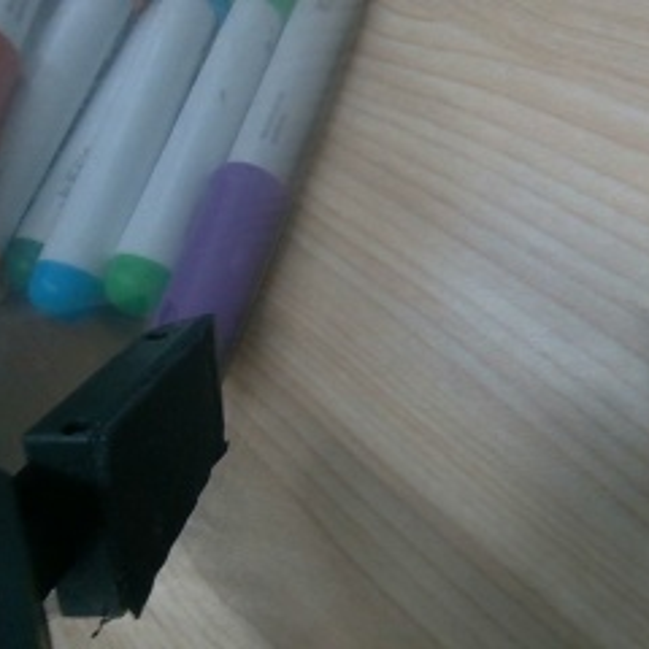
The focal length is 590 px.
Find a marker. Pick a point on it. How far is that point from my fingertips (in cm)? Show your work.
Where the fingertips would meet: at (434, 358), depth ≈ 11.2 cm
Marker: at (214, 106), depth ≈ 14.3 cm
Forward = object depth - fingertip depth = 14.3 - 11.2 = 3.1 cm
Right of the fingertips ≈ -5.1 cm
Down from the fingertips ≈ -5.9 cm
Distance = √(forward² + right² + down²) = √(3.1² + (-5.1)² + (-5.9)²) = 8.4 cm
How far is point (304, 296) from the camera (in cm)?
13.7
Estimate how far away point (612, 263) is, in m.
0.127
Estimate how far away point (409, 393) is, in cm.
12.2
